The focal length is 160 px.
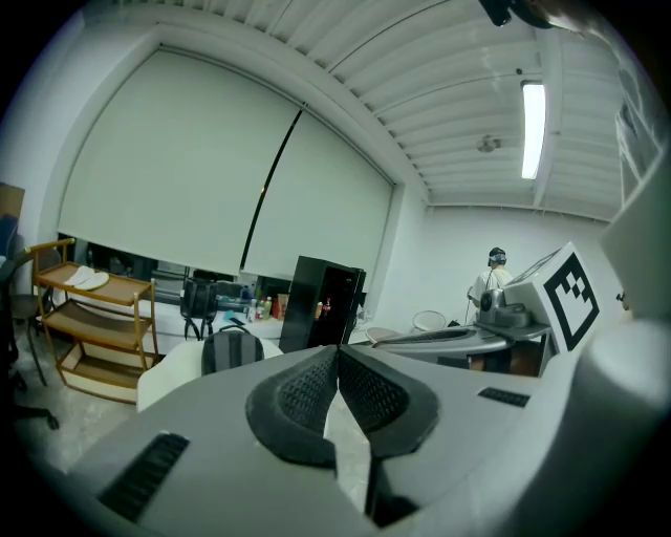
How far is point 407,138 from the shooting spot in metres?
1.674

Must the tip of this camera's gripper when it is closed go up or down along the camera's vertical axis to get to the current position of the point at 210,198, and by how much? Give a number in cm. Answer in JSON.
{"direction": "up", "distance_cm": 56.5}

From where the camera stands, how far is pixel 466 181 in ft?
6.591

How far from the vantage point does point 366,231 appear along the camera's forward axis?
2.080 m

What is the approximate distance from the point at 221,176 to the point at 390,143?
2.045 m

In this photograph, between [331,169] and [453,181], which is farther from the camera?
[453,181]

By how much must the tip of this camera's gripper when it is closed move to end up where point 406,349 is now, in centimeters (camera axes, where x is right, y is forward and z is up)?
(4.8, 0.4, -1.3)

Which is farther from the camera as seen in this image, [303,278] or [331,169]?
[331,169]

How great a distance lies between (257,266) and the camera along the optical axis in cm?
127.2

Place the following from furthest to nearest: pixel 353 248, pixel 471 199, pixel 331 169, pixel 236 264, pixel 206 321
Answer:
pixel 471 199 → pixel 353 248 → pixel 331 169 → pixel 236 264 → pixel 206 321

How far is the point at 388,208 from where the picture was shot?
2.333 metres

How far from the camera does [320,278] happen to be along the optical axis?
1005 millimetres

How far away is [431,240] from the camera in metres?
2.694

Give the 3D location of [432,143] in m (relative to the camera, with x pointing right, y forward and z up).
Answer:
(1.246, 1.572, 1.626)

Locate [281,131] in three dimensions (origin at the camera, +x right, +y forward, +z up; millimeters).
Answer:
(-513, 1158, 1257)

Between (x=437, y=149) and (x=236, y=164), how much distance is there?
7.888 ft

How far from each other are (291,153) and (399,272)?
7.118 feet

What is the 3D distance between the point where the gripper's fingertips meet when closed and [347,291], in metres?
1.154

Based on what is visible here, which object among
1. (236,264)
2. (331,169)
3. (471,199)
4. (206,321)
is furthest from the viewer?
(471,199)

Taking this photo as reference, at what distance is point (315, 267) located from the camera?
3.479ft

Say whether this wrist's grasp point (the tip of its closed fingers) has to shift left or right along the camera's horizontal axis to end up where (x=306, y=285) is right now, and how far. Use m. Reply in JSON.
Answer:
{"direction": "left", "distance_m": 0.220}

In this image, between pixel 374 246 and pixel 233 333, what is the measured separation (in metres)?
2.009

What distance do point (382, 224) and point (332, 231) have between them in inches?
37.27

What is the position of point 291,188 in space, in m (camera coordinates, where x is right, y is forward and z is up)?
(-0.416, 1.349, 0.732)

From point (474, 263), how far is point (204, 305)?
11.387 feet

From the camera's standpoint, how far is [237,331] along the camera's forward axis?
2.147 ft

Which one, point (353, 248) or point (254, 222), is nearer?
point (254, 222)
